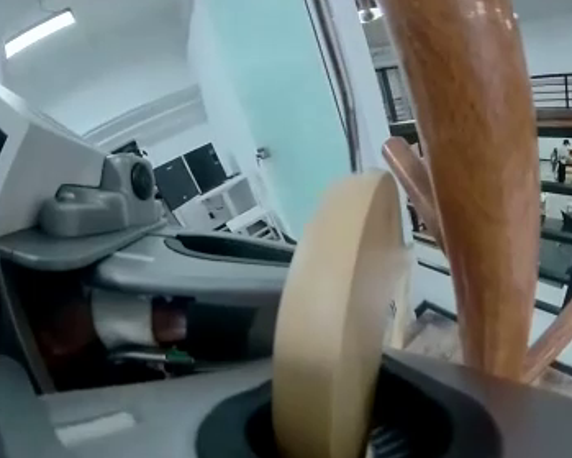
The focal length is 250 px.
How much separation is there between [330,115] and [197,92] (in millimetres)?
3139

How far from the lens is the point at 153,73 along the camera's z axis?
2.988 m

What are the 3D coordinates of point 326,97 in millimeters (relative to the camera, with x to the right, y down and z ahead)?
(133, -489, 846)

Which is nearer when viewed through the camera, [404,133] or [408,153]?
[408,153]

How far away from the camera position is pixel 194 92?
127.66 inches

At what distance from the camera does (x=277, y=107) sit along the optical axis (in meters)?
1.213

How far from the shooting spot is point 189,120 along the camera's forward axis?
342.8cm

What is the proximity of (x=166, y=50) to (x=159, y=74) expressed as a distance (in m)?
0.356

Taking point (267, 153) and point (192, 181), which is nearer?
point (267, 153)

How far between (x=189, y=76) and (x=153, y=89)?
0.517 metres

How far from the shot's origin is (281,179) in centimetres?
166.4

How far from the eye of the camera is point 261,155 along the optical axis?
5.202 feet

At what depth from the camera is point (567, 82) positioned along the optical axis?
265.1cm

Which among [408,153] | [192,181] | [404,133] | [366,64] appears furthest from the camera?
[192,181]

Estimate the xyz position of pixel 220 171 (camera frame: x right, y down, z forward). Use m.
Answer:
(-0.787, -0.666, 2.956)

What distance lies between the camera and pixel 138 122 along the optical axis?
10.263 feet

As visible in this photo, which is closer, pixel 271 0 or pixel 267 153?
pixel 271 0

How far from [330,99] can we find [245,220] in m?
2.103

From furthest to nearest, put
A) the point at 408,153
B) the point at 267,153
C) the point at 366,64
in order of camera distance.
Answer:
the point at 267,153
the point at 366,64
the point at 408,153

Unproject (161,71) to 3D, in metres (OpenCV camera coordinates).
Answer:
(-1.799, -2.064, 3.023)

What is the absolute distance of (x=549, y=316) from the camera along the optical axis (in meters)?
0.679

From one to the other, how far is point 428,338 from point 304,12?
1.571 meters

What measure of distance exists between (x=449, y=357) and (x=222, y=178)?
282.6 cm
